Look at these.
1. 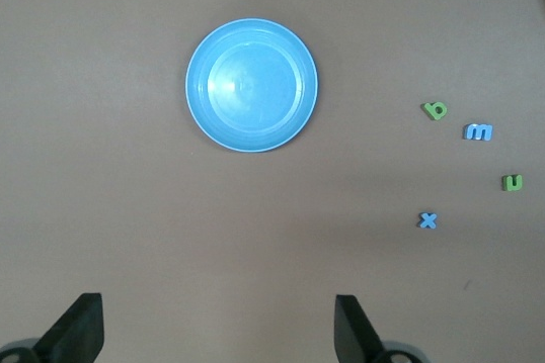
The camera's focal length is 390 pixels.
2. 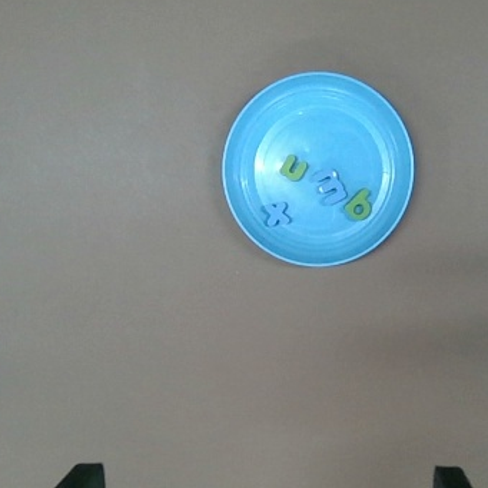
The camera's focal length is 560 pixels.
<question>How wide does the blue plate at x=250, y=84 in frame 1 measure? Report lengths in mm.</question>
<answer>~202 mm</answer>
